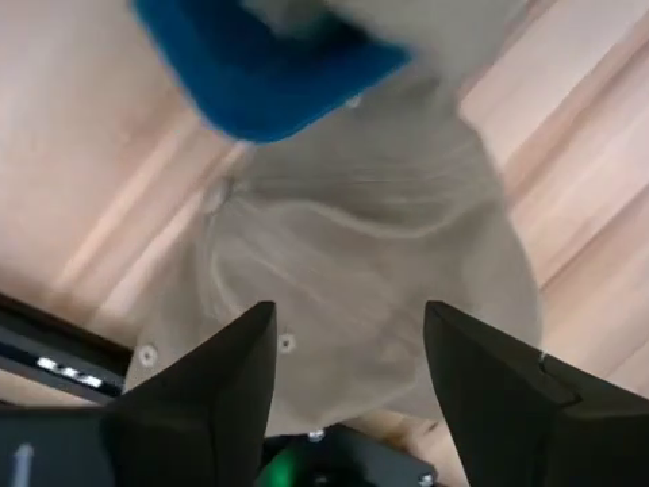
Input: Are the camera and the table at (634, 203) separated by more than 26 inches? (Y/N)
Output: N
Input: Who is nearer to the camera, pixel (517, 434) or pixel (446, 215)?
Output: pixel (517, 434)
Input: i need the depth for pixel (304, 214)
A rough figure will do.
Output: about 7 inches
